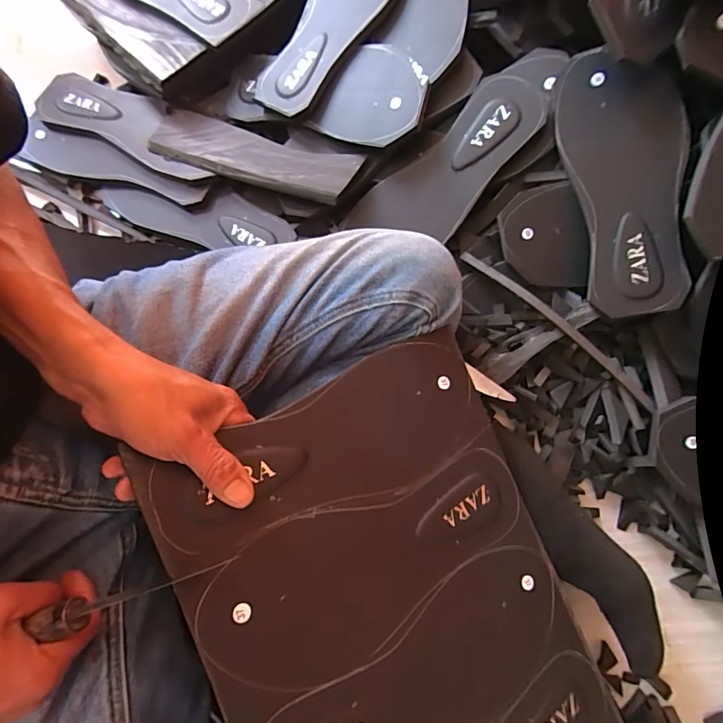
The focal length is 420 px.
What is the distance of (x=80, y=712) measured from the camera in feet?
0.868

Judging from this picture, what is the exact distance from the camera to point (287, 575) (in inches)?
10.71

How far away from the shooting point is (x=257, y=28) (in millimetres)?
479

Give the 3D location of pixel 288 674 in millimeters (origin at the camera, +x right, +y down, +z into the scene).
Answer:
(-44, 190, 257)

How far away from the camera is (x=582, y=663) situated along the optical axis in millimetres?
334

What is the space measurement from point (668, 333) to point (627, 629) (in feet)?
0.867

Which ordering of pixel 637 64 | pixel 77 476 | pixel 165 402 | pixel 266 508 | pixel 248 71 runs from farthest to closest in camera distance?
pixel 248 71 > pixel 637 64 > pixel 77 476 > pixel 266 508 > pixel 165 402

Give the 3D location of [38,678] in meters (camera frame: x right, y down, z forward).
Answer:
(-0.180, 0.177, 0.236)

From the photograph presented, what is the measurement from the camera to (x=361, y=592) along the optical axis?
28.5 centimetres

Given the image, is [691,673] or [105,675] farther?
[691,673]

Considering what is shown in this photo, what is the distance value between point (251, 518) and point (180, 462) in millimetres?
58

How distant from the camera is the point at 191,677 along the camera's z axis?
316 mm

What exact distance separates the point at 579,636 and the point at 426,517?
16.5cm

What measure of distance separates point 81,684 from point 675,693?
1.633 feet

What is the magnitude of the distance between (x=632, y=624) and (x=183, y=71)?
69.7cm

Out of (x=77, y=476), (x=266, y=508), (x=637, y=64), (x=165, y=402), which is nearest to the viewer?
(x=165, y=402)

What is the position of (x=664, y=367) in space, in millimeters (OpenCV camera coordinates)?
(294, 5, 412)

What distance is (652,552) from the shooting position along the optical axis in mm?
419

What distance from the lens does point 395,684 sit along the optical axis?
281 millimetres

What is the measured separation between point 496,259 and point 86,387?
1.246 ft

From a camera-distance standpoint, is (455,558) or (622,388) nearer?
(455,558)

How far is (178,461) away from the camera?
254mm

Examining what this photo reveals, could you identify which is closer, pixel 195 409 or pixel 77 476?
pixel 195 409
